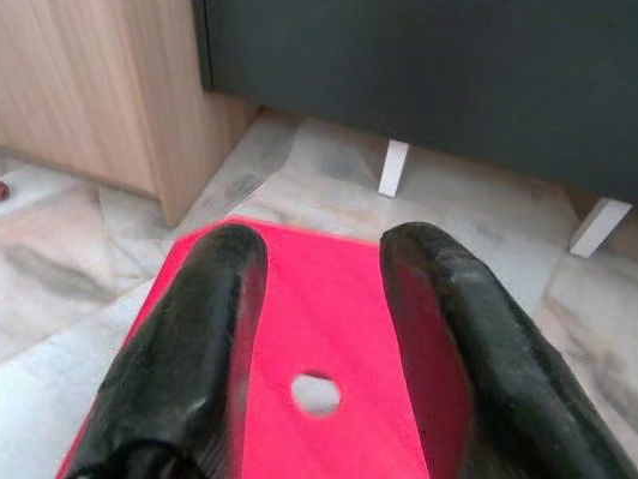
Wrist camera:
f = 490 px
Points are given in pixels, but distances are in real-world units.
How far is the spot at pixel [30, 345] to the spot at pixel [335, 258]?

around 63.5 cm

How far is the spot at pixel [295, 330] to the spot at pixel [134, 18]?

around 52.1 cm

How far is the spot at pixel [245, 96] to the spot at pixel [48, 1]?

around 32.3 cm

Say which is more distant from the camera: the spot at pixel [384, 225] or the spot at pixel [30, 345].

the spot at pixel [384, 225]

